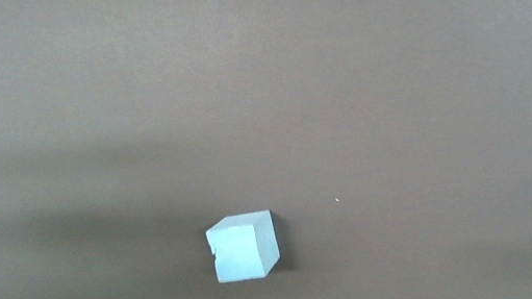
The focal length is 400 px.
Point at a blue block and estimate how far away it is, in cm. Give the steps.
Pixel: (242, 240)
Edges: (213, 254), (275, 240)
Apparent size = sqrt((275 - 213)**2 + (254 - 240)**2) = 64 px
Real size ~ 7.5 cm
Distance from the camera = focal length * real size / apparent size = 400 * 7.5 / 64 = 46.9 cm
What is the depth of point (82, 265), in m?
0.54
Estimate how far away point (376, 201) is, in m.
0.47
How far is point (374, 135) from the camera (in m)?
0.46
